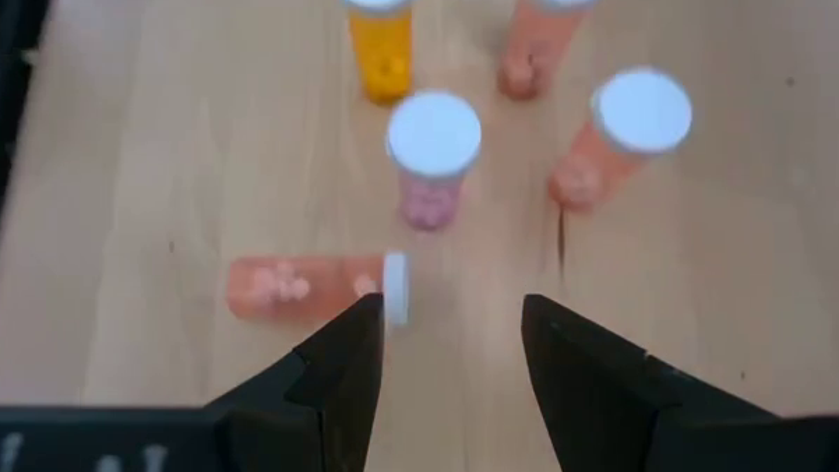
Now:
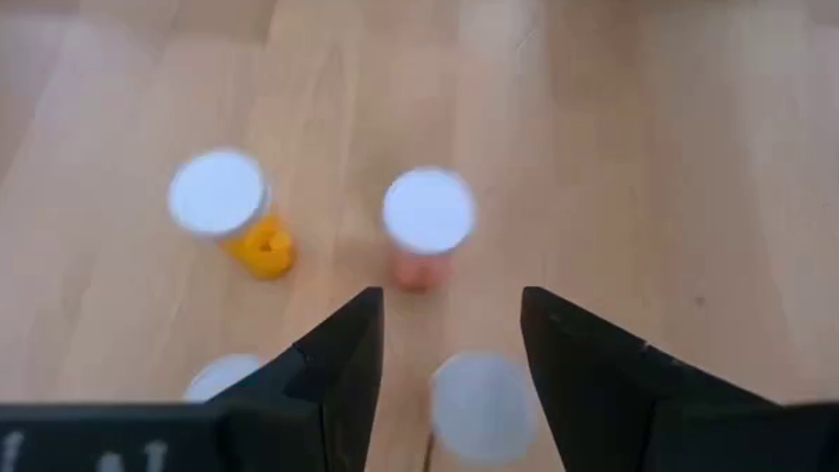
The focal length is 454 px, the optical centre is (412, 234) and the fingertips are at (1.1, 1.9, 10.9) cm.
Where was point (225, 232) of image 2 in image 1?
[362, 4]
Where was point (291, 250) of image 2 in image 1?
[409, 77]
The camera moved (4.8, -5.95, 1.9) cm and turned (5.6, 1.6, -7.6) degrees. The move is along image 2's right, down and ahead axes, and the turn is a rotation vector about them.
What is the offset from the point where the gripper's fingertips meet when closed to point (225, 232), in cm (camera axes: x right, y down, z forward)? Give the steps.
Match in image 1: (362, 4)
Lens distortion: small
Without the rotation = (362, 4) rotated by (-5.6, -1.6, 7.6) degrees = (378, 52)
Parallax in y = 52 − 232 = -180 px
Pixels from centre = 52 − 234 = -182 px
Depth = (focal length × move down − pixels from centre × move ahead) ÷ parallax = (454 × (-5.95) − (-182) × 1.9) ÷ (-180) = (-2701.3 − (-345.8)) ÷ (-180) = -2355.5 ÷ (-180) = 13.1 cm
Right of the camera = (x − centre x) × depth ÷ focal length = (225 − 412) × 13.1 ÷ 454 = -5.4 cm
Down from the camera = (y − centre y) × depth ÷ focal length = (232 − 234) × 13.1 ÷ 454 = -0.1 cm
From the fingertips = (right, down, depth) − fingertips = (-5.4, -0.1, 13.1) − (1.1, 1.9, 10.9) = (-6.5, -2.0, 2.2) cm
Between the fingers? no
